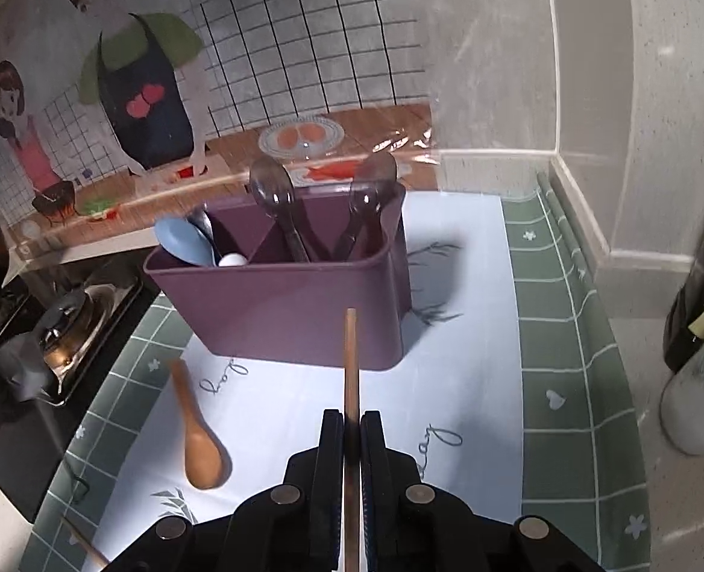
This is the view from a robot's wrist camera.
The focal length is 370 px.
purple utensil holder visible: yes
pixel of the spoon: x=199, y=434
